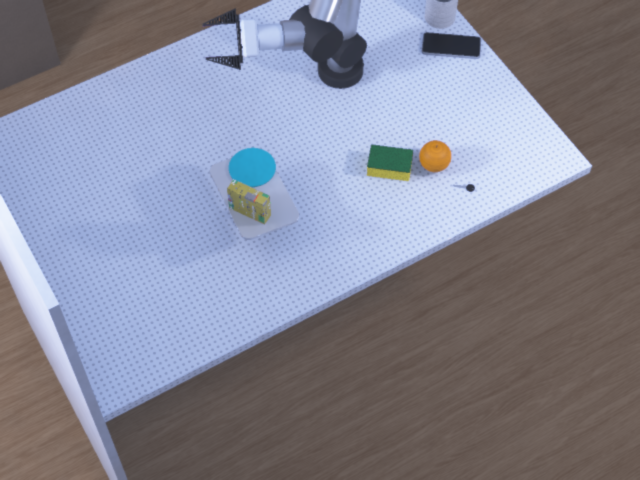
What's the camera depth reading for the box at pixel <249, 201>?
It's roughly 8.2 feet from the lens.
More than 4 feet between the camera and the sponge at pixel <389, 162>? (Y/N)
Y
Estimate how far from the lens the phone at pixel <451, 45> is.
The camera is 9.6 feet from the phone at pixel <451, 45>.
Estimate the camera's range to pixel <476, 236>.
Maybe 11.9 feet.
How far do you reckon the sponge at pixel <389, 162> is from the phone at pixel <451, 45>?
The distance is about 1.3 feet.
